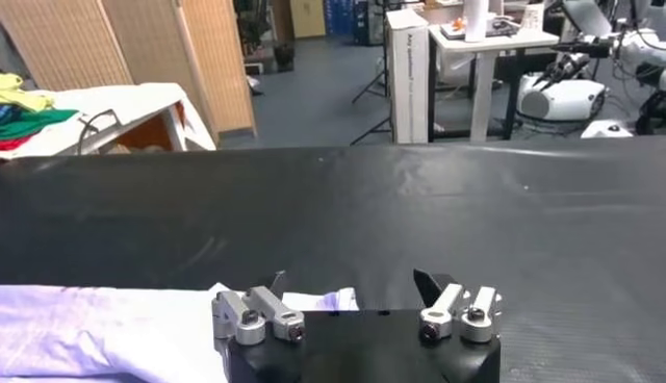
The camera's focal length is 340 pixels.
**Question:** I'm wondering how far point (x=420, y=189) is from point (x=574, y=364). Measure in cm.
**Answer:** 24.7 cm

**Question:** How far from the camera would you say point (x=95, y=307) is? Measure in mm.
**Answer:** 321 mm

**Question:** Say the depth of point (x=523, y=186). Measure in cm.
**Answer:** 41.9 cm

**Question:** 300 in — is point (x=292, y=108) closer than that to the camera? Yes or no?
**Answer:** yes

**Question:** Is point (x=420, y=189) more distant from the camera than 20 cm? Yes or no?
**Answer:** yes

